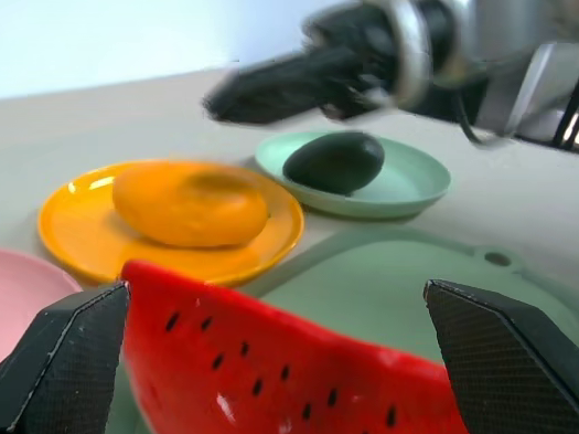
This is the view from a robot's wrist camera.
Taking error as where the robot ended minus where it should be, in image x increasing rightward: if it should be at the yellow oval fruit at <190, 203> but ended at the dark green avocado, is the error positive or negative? Positive.
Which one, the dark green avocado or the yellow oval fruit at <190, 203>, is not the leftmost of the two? The dark green avocado.
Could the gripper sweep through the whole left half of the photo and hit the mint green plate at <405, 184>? No.
